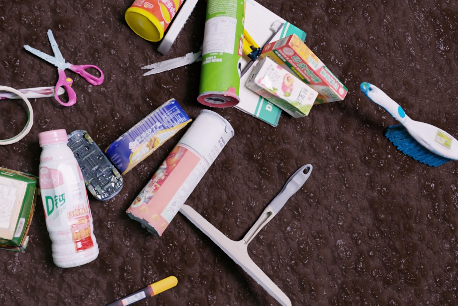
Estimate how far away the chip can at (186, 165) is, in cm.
70.7
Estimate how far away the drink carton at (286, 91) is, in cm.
78.6
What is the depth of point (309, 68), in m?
0.772
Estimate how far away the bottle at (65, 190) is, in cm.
63.5
